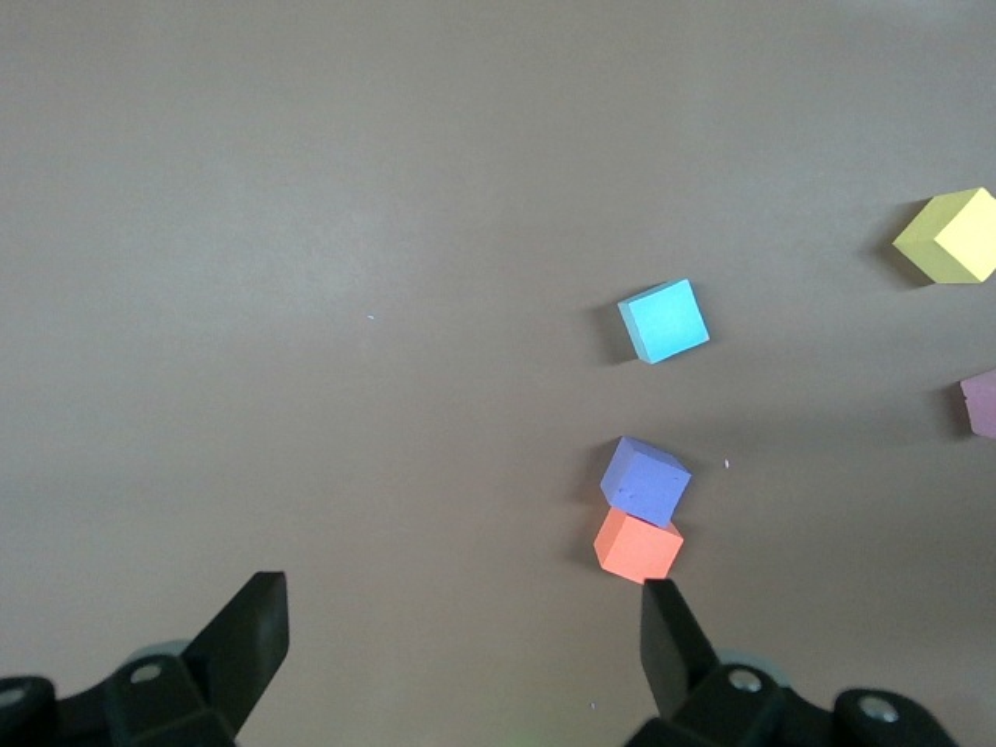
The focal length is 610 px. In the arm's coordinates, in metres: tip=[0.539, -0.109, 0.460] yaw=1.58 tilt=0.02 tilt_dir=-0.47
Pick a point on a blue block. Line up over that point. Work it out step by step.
Blue block: at (665, 326)
Where the gripper would land: (497, 393)
Offset right in the picture: about 0.158 m
Offset up in the picture: about 0.067 m
Picture right, in the arm's axes = (cos(yaw), sin(yaw)) = (cos(1.58), sin(1.58)) = (-0.009, 1.000)
Picture up, in the arm's axes = (-sin(yaw), cos(yaw)) = (-1.000, -0.009)
Move = offset right * picture right + offset up * picture up = 0.158 * (-0.009, 1.000) + 0.067 * (-1.000, -0.009) = (-0.068, 0.157) m
Goal = tip + move = (0.539, -0.109) + (-0.068, 0.157) = (0.471, 0.048) m
Distance to move = sqrt((-0.068)^2 + 0.157^2) = 0.171 m
Lined up before the move (within 0.02 m)? 0.171 >= 0.02, so no
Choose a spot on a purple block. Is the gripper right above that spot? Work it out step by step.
Purple block: at (645, 481)
Where the gripper would land: (497, 393)
Offset right in the picture: about 0.140 m
Offset up in the picture: about -0.081 m
Picture right, in the arm's axes = (cos(yaw), sin(yaw)) = (cos(1.58), sin(1.58)) = (-0.009, 1.000)
Picture up, in the arm's axes = (-sin(yaw), cos(yaw)) = (-1.000, -0.009)
Move = offset right * picture right + offset up * picture up = 0.140 * (-0.009, 1.000) + (-0.081) * (-1.000, -0.009) = (0.080, 0.141) m
Goal = tip + move = (0.539, -0.109) + (0.080, 0.141) = (0.619, 0.032) m
Distance to move = sqrt(0.080^2 + 0.141^2) = 0.162 m
Lined up (within 0.02 m)? 0.162 >= 0.02, so no
